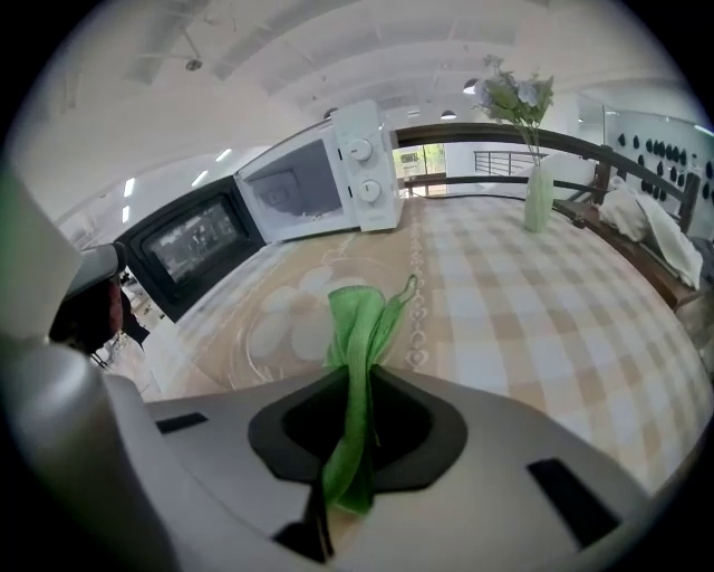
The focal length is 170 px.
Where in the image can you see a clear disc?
[292, 324]

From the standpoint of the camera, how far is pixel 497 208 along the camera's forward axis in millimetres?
357

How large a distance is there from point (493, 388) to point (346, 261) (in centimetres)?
27.1

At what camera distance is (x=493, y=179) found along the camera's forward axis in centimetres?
55.1

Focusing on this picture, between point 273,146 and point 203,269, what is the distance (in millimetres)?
354

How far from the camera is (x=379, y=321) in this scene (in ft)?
0.381

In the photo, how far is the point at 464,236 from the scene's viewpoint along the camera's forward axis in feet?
0.919

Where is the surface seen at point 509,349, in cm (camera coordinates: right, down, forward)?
(12.9, 5.6, 11.3)

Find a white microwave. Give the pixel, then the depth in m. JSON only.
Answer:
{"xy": [322, 179], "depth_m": 0.557}

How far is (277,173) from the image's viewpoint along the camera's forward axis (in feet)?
1.642

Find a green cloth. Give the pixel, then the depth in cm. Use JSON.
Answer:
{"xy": [360, 348], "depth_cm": 10.5}

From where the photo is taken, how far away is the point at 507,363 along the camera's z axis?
105 mm

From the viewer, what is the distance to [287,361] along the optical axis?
16.5 centimetres

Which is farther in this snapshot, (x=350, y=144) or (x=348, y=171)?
(x=348, y=171)

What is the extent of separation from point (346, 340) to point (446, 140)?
31.49 inches

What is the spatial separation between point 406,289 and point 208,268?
49.1 centimetres

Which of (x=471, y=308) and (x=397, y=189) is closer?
(x=471, y=308)

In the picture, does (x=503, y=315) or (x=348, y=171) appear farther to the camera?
(x=348, y=171)

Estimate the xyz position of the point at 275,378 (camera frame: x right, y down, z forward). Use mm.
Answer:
(-89, 97, 151)

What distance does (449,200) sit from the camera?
47.7 centimetres
